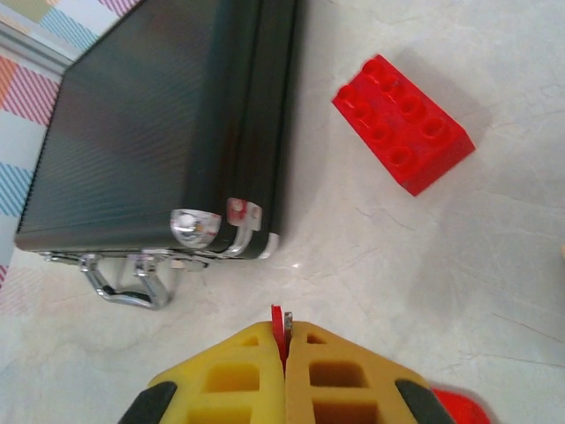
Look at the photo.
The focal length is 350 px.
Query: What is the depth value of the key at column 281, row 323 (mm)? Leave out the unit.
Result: 87
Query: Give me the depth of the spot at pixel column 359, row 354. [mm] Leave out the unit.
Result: 73
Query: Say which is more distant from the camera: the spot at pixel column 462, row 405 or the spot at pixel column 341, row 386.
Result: spot at pixel column 462, row 405
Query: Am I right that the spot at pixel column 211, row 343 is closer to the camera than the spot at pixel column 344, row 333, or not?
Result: nope
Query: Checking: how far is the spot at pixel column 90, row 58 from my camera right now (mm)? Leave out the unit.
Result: 321
